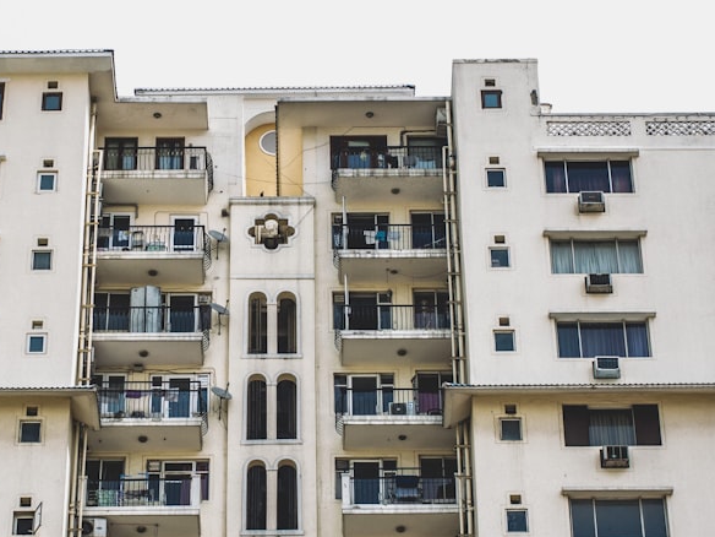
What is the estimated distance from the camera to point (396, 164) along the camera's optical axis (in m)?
54.2

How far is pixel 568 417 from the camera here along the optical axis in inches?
1940

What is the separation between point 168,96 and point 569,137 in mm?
12430

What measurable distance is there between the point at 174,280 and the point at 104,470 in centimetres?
584

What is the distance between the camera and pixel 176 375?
5202cm

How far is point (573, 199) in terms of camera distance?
51.8m

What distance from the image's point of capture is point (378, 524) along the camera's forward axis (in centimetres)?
4935

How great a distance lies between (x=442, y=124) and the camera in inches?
2150

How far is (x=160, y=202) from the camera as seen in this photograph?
54.4 meters

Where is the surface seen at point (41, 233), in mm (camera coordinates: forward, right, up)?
(50647, -8597, 946)

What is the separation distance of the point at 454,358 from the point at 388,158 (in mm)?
6921

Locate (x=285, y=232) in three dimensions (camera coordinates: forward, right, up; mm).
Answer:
(53925, -2058, 1038)

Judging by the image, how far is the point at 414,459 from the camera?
51386 millimetres

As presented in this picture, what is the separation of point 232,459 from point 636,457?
35.3 feet

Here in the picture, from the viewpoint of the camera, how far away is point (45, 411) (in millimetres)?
48489

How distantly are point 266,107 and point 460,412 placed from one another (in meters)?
12.3

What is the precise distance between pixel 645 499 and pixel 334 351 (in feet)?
31.9

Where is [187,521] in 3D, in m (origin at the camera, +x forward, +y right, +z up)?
(48.97, -4.43, -6.61)
